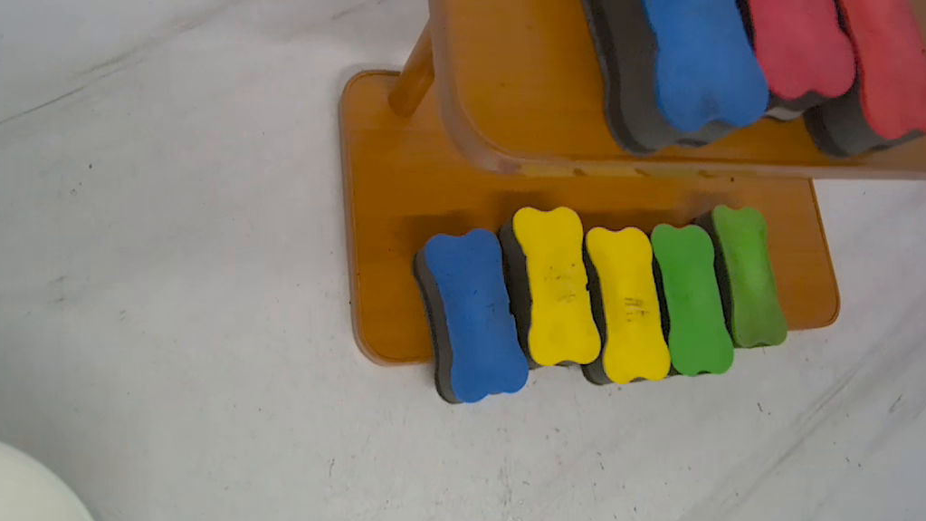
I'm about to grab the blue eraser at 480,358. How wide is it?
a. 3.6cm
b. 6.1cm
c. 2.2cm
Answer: a. 3.6cm
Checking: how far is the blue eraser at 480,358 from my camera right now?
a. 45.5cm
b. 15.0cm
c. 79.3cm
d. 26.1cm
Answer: d. 26.1cm
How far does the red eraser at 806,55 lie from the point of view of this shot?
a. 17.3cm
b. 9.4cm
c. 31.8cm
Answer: a. 17.3cm
